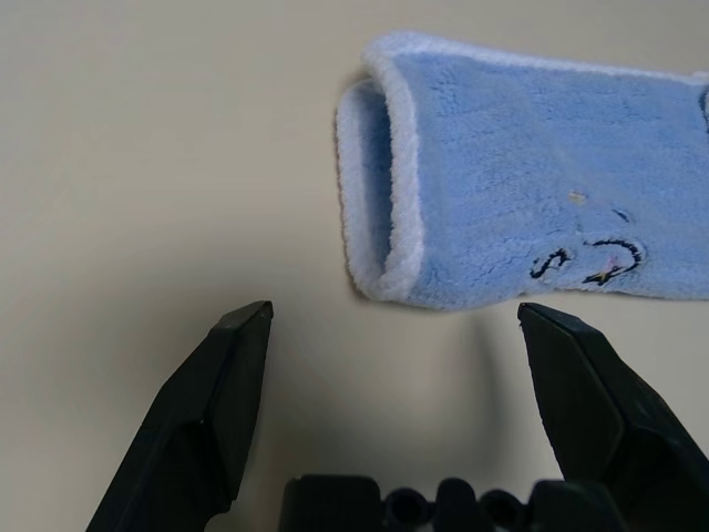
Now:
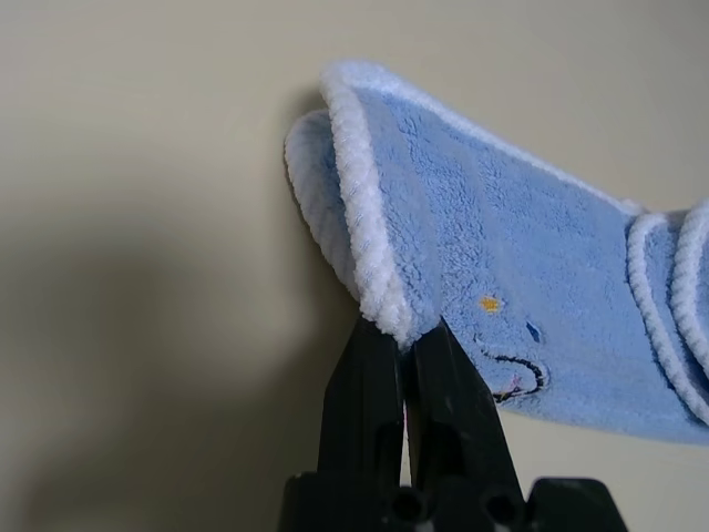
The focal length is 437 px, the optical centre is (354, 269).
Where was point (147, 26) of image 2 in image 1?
[217, 67]
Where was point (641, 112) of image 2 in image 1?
out of view
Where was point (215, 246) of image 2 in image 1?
[314, 220]
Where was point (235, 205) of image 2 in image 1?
[321, 184]
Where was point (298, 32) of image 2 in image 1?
[331, 30]
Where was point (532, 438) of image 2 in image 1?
[642, 323]
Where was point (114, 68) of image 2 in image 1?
[204, 107]
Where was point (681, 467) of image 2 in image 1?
out of view
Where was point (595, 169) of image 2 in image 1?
[657, 55]
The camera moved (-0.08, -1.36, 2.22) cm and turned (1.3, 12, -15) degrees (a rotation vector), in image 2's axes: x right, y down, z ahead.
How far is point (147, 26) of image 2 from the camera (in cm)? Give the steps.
Same point in image 1: (217, 67)
Lens distortion: small
With the camera's turn undone = (217, 67) rotated by (-1.3, -12, 15) degrees = (174, 21)
Parallax in x = 174 - 147 = 27 px
Pixels from centre = 174 - 354 = -180 px
Depth = (focal length · move right - pixels from centre · move ahead) / parallax = (437 · (-0.08) - (-180) · 2.22) / 27 = (-34.96 - (-399.6)) / 27 = 364.64 / 27 = 13.5 cm
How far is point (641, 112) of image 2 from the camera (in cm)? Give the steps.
Same point in image 1: out of view, so can't triangulate
Depth ≈ 31.6 cm
